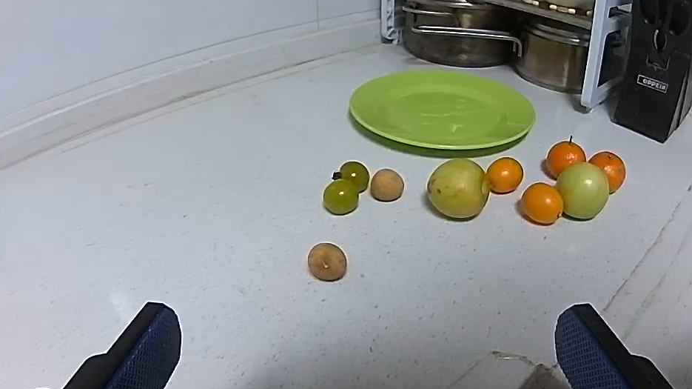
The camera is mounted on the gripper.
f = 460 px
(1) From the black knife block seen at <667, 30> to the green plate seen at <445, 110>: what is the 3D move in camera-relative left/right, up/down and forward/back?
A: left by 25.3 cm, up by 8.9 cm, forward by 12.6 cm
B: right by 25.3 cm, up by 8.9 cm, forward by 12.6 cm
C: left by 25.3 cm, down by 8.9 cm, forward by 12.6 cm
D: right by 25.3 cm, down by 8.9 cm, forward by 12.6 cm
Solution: C
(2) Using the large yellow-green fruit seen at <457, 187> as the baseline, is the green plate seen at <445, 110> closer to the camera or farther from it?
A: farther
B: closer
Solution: A
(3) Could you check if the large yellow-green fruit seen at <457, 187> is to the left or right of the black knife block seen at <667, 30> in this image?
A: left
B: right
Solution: A
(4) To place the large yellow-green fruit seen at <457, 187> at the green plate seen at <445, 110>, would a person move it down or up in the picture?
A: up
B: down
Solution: A
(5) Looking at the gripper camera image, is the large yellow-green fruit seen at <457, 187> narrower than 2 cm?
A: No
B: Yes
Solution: A
